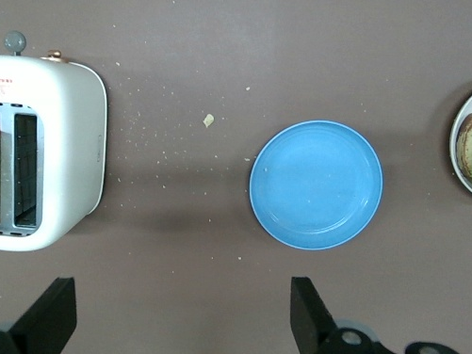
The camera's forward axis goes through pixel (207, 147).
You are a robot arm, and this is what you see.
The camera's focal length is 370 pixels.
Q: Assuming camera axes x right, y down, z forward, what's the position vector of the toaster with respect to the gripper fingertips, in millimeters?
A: (-161, -108, 227)
